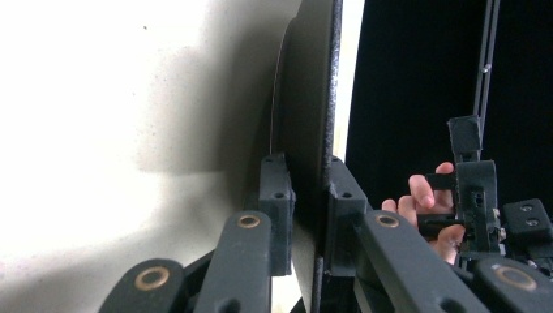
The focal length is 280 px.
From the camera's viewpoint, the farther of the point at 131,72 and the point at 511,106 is the point at 511,106.
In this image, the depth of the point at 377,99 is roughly 41.4 inches.
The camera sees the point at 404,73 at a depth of 40.6 inches.
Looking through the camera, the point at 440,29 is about 39.9 inches away.
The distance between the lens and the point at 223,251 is 2.4 inches.
